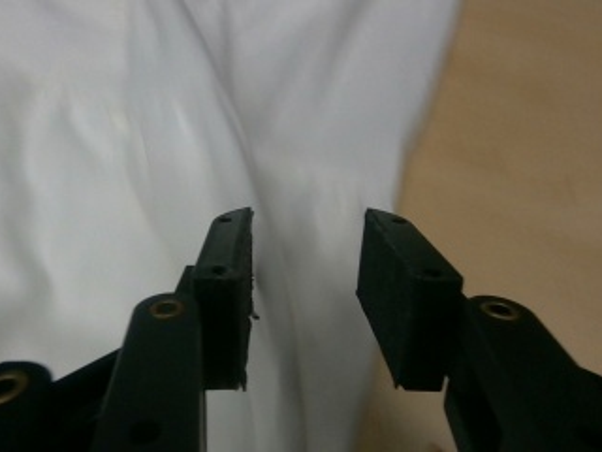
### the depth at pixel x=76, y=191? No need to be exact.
18 cm from the camera.

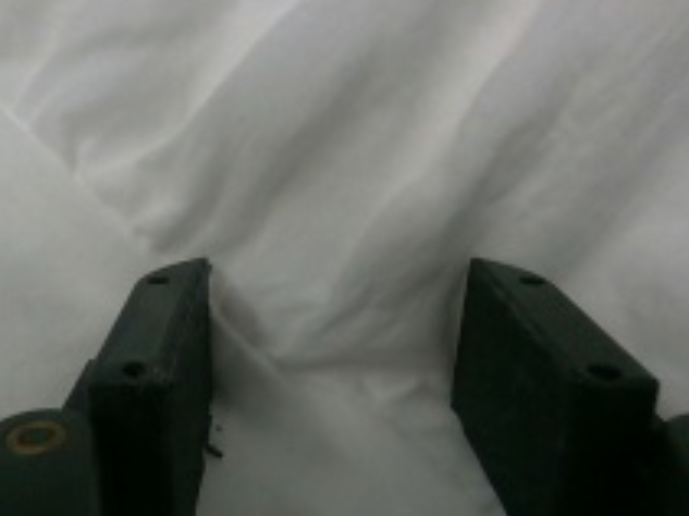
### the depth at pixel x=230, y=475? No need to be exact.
11 cm from the camera.

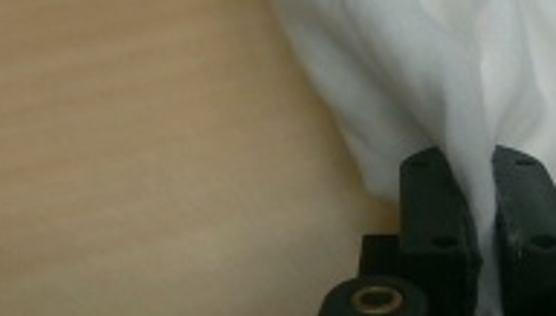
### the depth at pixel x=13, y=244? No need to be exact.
14 cm from the camera.

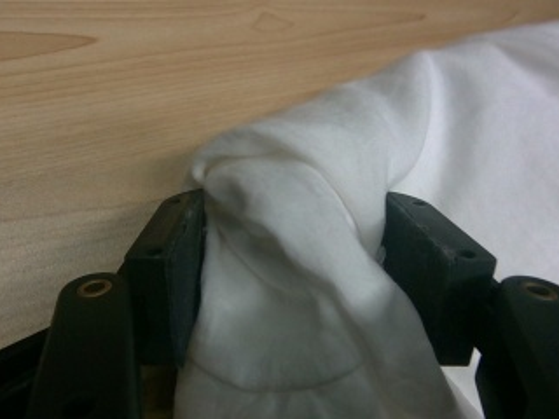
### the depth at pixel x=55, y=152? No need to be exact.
11 cm from the camera.

